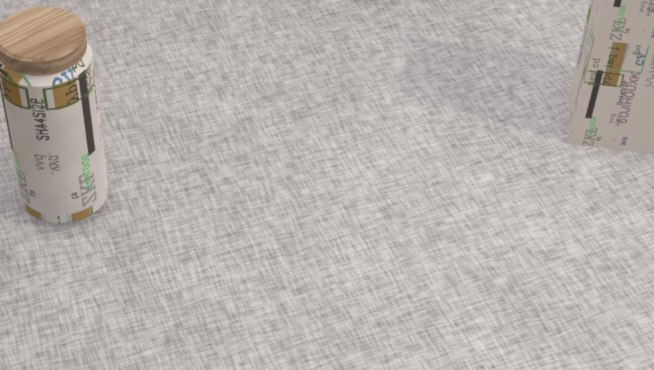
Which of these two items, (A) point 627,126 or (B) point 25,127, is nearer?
(B) point 25,127

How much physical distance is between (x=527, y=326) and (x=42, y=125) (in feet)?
1.143

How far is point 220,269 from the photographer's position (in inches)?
33.79

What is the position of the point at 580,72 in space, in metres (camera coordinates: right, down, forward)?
(0.194, -0.087, 0.951)

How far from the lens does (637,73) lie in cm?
90.8

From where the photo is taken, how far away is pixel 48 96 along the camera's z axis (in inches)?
31.21

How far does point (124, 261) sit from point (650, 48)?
0.403 m

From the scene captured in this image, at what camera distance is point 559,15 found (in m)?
1.082

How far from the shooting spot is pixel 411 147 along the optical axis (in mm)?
954

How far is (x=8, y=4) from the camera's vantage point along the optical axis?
106.1 cm

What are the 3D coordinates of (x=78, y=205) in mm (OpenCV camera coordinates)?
(-174, 14, 867)

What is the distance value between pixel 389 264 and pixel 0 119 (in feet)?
1.069

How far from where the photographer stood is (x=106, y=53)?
101.9 centimetres

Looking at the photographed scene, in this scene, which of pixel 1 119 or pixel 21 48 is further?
pixel 1 119

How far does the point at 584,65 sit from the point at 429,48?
0.520 ft

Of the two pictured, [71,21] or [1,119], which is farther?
[1,119]

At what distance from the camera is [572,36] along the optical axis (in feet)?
3.482
